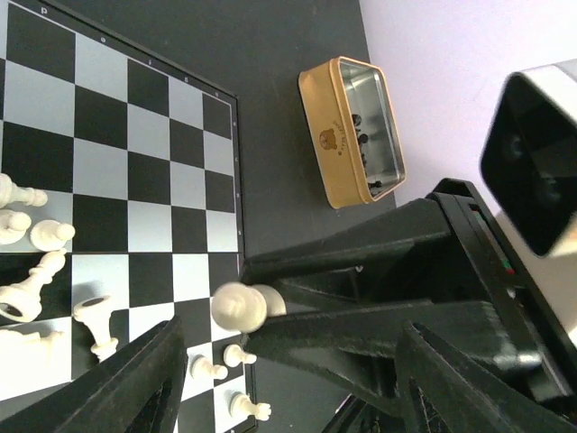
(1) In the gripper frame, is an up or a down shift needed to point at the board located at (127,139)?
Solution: up
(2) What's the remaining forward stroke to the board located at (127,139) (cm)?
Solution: 14.6
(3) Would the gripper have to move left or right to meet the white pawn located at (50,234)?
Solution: left
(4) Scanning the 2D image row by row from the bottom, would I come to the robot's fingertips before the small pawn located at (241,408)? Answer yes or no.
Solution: no
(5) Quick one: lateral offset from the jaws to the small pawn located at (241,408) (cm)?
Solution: 3.8 left
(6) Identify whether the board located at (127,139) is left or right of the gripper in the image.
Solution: left
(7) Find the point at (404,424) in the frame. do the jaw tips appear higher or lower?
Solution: higher
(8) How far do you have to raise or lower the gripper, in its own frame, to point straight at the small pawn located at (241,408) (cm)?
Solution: 16.6 down
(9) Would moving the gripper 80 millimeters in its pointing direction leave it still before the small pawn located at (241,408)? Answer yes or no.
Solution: yes
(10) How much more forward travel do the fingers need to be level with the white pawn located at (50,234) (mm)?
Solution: 76
